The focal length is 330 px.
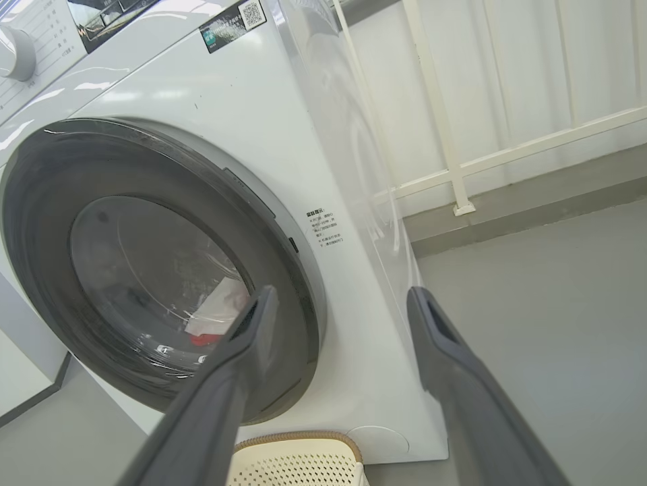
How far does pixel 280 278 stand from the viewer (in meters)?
0.37

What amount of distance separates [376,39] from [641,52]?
0.84 m

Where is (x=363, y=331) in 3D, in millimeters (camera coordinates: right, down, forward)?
(54, 120, 442)

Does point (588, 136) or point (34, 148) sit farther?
point (588, 136)

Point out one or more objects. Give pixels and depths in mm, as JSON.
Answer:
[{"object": "low grey kerb", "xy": [575, 181], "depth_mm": 1127}]

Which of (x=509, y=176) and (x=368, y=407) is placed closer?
(x=368, y=407)

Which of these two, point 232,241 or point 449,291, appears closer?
point 232,241

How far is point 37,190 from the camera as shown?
408mm

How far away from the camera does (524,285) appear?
88.5 cm

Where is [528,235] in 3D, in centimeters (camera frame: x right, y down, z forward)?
(69.4, -2.7, 110.0)

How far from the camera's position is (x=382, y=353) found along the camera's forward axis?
45.1cm

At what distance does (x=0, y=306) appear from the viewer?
1.55m

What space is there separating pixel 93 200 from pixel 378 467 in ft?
2.07

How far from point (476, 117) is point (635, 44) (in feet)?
1.61

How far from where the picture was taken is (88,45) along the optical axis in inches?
14.26

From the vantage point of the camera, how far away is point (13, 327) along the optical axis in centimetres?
155.7

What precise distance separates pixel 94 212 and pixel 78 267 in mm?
98

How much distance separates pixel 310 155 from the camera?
1.174 feet
